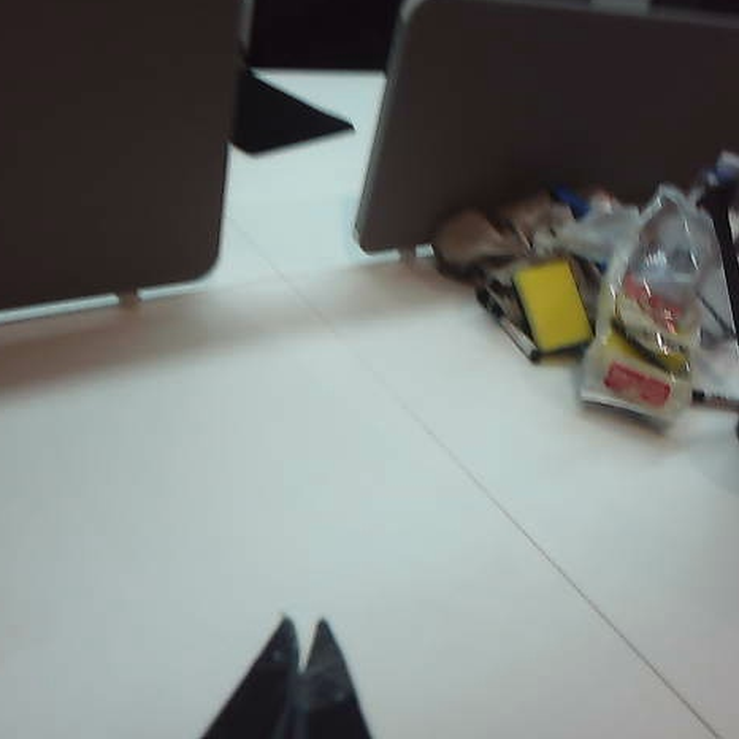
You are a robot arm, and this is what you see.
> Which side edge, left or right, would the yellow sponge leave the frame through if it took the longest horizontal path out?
left
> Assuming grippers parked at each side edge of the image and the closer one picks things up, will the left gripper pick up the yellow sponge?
no
